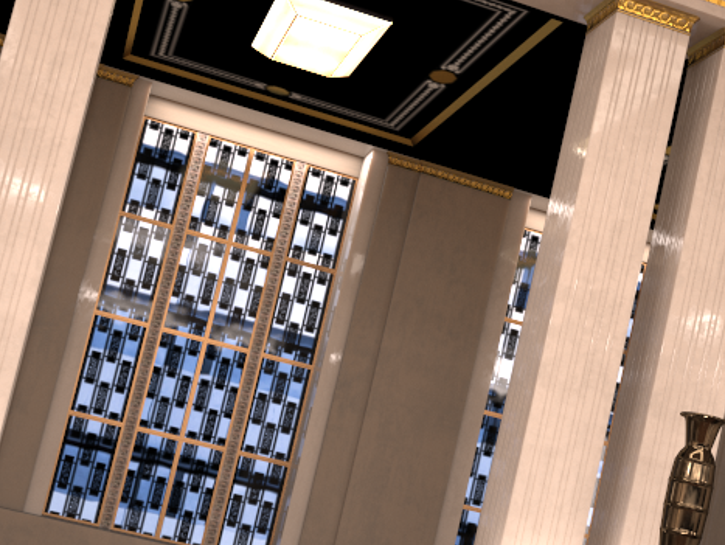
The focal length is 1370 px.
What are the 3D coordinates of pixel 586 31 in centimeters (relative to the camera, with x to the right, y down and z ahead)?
(209, -223, 1293)

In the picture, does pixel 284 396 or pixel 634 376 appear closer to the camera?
pixel 634 376

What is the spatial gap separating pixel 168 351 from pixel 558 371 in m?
7.81

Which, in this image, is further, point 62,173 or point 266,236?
point 266,236

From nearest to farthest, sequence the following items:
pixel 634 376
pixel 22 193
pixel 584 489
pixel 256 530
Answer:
1. pixel 22 193
2. pixel 584 489
3. pixel 634 376
4. pixel 256 530

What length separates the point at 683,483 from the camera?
10.0 m

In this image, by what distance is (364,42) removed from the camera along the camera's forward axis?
48.0 feet

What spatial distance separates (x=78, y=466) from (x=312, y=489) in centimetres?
302

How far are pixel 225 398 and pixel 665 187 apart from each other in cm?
759

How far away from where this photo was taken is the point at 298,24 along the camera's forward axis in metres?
14.4

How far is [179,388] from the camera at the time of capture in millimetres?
17916

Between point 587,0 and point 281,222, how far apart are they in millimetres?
7186

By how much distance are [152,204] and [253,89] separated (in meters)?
2.06

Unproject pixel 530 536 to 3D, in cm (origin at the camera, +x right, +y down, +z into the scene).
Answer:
(138, 217, 1111)

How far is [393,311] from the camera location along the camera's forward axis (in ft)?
59.2

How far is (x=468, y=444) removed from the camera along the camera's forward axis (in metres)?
18.1

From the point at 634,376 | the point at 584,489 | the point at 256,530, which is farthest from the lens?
the point at 256,530

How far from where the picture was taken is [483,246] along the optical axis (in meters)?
18.5

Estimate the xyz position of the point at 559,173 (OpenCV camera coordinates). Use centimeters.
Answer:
(175, -88, 1223)

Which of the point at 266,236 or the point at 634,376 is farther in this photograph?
the point at 266,236

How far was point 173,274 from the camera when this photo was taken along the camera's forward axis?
18.1 metres

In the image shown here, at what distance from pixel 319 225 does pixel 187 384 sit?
280cm

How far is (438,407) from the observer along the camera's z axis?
59.1 feet
